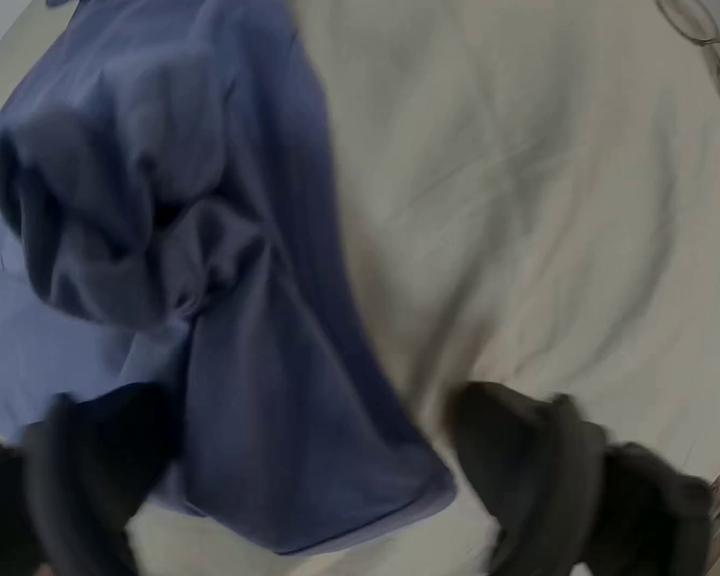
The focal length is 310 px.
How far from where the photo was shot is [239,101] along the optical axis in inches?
2.98

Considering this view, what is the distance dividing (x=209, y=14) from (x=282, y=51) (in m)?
0.04

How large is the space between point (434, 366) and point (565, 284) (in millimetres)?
57

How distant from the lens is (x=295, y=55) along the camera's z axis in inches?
3.09

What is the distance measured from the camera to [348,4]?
9.6cm

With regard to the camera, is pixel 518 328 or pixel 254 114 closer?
pixel 254 114

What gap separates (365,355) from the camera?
0.267 ft

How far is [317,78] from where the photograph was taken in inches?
3.20

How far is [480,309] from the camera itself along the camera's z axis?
0.311 ft

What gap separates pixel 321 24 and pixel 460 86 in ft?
0.21

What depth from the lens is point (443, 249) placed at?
94 millimetres

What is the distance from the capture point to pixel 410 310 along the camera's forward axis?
0.09m

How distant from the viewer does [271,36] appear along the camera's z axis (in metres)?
0.08

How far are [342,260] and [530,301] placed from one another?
0.216ft

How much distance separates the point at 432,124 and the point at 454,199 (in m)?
0.03

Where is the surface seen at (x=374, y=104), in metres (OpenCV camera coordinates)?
(0.007, -0.064, 0.096)

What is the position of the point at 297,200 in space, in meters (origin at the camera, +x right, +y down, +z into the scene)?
(-0.017, -0.024, 0.079)

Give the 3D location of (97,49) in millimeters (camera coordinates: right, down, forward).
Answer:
(-114, -105, 71)

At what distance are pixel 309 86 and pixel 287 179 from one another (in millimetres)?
32
